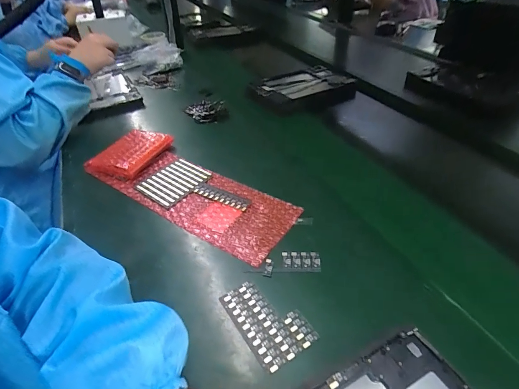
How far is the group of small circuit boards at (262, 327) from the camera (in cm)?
34.1
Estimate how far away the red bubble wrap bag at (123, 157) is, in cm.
59.1
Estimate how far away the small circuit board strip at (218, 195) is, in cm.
49.6
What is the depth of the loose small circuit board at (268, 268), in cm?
38.5
